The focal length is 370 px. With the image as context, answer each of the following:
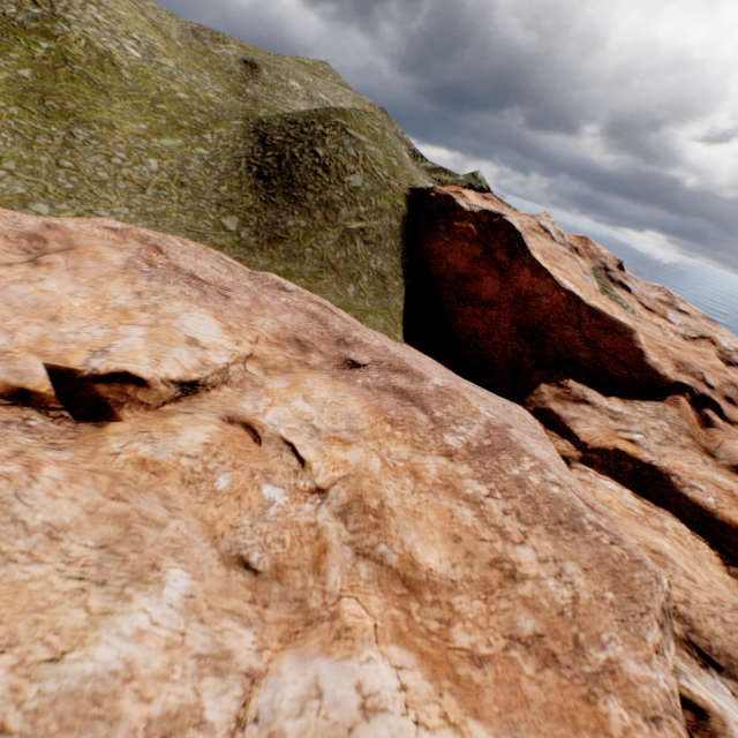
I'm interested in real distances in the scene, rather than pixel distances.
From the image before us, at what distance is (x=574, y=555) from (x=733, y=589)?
10.9 meters

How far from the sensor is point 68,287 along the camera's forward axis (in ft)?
53.3

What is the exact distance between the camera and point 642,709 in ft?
29.9

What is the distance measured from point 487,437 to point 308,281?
52.1ft

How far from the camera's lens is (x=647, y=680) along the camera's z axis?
9.55m

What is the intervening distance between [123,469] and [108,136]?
90.9 feet

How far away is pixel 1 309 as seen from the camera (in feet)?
46.6

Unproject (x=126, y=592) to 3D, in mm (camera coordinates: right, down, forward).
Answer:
(-5766, 5300, 8766)

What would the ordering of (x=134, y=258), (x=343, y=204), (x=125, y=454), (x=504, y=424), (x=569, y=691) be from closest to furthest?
(x=569, y=691), (x=125, y=454), (x=504, y=424), (x=134, y=258), (x=343, y=204)

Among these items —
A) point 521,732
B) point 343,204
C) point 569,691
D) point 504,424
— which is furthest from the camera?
point 343,204

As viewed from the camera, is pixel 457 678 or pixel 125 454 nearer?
pixel 457 678

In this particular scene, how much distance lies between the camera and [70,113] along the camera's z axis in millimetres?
26484

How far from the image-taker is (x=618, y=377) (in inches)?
1045

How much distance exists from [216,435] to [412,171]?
106 ft

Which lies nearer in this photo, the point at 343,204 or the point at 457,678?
the point at 457,678

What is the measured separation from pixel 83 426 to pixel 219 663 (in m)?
8.59

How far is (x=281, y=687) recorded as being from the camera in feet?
27.9

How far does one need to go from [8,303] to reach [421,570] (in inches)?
724

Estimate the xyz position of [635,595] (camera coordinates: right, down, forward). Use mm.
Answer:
(8048, 6831, 11125)

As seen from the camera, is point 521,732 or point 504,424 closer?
point 521,732

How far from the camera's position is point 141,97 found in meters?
32.5

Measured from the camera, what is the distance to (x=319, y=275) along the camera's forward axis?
84.5ft

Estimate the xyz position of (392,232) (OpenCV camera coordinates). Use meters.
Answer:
(1.94, -11.21, 30.27)
